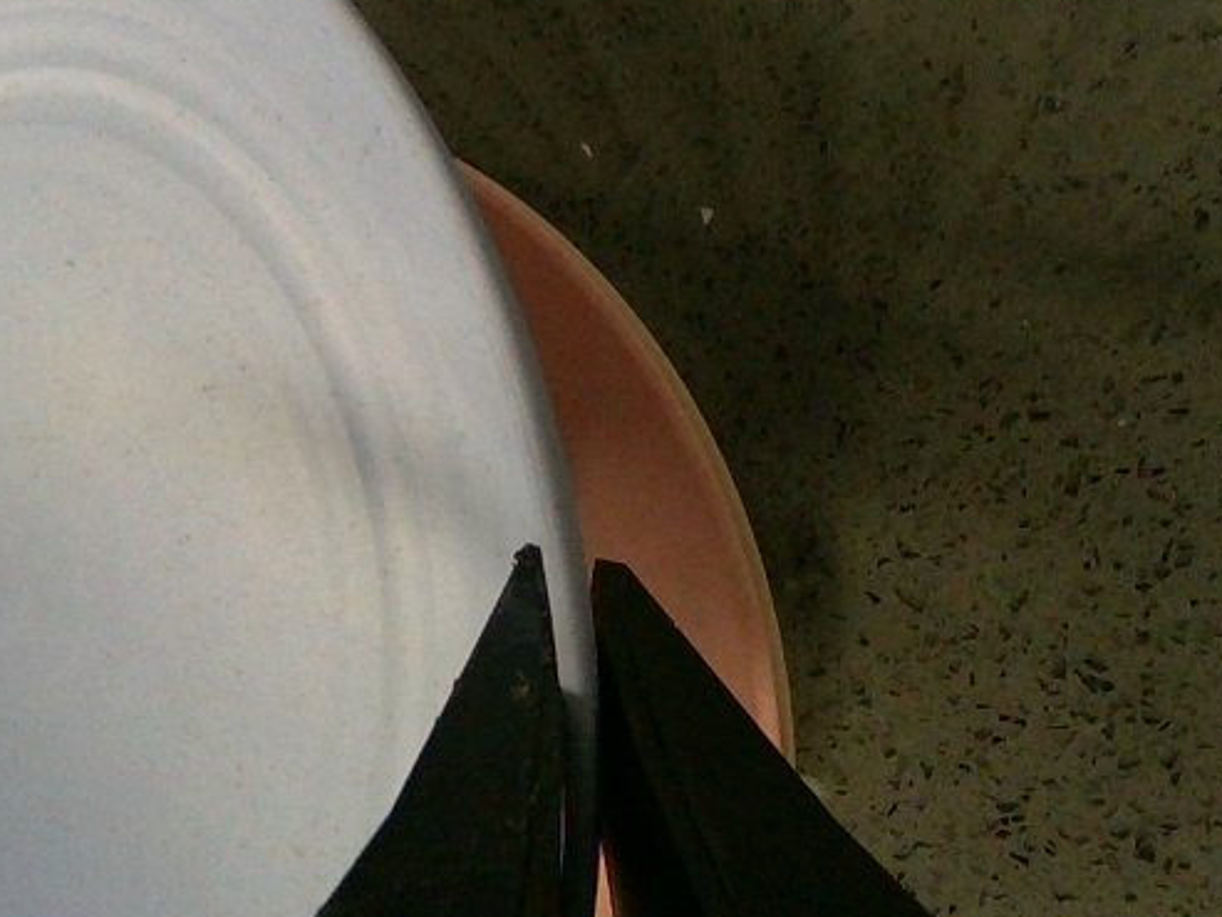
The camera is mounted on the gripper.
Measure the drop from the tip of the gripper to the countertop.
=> The drop is 7.6 cm.
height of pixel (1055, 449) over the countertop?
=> It's 0.0 cm up.
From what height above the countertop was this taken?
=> It's 17.3 cm up.
